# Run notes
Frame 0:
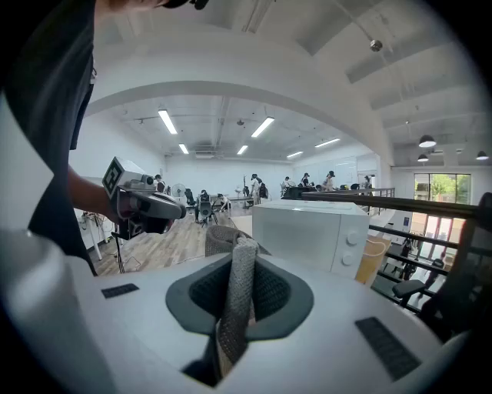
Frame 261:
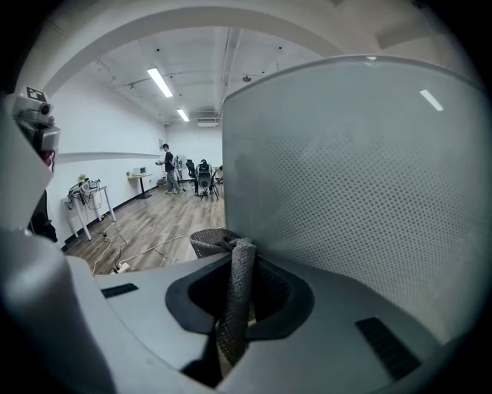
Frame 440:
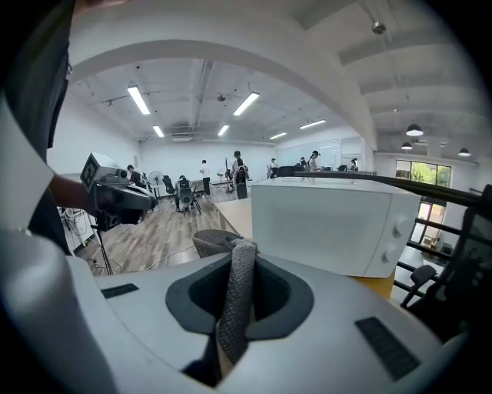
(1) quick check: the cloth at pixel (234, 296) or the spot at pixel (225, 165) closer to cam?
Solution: cloth at pixel (234, 296)
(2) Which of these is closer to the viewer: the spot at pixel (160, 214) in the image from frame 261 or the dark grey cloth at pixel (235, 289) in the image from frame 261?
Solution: dark grey cloth at pixel (235, 289) in the image from frame 261
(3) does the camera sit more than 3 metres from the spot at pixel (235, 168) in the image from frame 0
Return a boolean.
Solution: true
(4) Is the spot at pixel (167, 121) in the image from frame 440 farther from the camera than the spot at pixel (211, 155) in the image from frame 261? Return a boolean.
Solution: false
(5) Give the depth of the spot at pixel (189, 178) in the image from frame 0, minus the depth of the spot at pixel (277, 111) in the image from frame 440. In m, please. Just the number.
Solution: 1.62
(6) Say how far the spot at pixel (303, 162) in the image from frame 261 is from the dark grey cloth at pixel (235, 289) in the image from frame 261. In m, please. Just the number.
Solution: 0.11
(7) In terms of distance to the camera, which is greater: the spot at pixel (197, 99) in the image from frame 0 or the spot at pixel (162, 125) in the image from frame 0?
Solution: spot at pixel (162, 125) in the image from frame 0
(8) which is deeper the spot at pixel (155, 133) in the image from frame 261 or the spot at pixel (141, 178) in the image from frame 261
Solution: spot at pixel (155, 133) in the image from frame 261
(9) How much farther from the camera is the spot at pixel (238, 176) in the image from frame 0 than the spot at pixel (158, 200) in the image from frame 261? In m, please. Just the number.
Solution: 2.97
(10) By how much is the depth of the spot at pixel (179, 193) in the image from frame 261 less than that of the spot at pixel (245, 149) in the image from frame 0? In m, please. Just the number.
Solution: 2.19
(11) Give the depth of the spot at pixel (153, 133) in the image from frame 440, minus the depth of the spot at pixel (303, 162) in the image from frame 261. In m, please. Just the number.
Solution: 4.00
